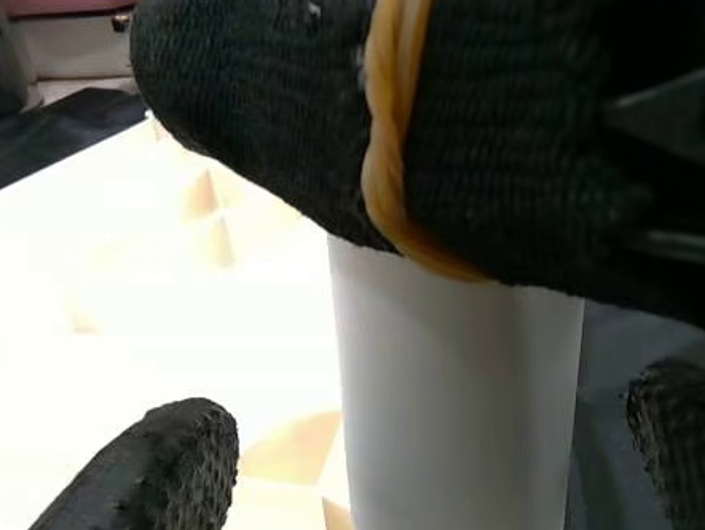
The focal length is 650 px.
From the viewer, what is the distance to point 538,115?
54 mm

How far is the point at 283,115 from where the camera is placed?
7.2cm

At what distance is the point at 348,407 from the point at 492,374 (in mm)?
32

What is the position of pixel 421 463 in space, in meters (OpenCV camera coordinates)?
(0.011, 0.032, 0.104)

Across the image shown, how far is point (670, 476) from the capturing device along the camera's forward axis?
0.083 meters

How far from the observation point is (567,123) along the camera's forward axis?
0.173 feet

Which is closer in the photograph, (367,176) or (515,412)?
(367,176)

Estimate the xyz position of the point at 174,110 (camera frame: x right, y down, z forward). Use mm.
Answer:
(-24, -21, 89)

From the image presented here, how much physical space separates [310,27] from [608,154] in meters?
0.032

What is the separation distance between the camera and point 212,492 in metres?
0.086

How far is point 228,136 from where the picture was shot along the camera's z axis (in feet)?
0.274

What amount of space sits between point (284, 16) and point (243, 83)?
1.2 centimetres

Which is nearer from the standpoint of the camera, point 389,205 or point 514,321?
point 389,205

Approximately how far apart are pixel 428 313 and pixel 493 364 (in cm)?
1.3

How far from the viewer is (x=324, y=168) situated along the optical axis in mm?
70

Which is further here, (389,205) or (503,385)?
(503,385)

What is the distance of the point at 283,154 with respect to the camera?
0.075 meters

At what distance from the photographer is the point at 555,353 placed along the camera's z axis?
9.4 centimetres

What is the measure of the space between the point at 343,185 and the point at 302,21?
0.017m

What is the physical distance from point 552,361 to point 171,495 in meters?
0.055

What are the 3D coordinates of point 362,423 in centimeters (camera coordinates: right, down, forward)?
(0.2, 2.7, 11.1)
